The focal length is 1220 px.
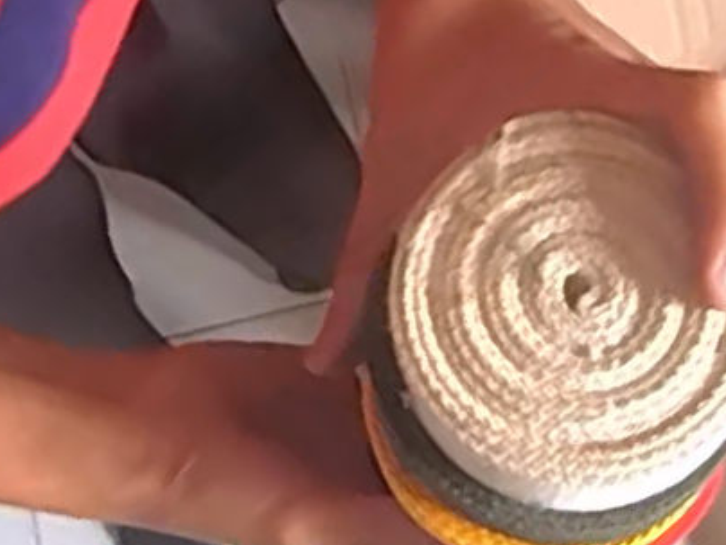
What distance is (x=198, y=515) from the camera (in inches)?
13.97

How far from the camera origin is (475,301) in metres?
0.25

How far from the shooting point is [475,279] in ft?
0.81

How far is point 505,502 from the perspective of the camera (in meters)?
0.26

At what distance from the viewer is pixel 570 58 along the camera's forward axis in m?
0.28

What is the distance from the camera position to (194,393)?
377 millimetres

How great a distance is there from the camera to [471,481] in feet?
0.85

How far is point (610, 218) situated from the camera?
9.87 inches

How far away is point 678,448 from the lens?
0.23 m
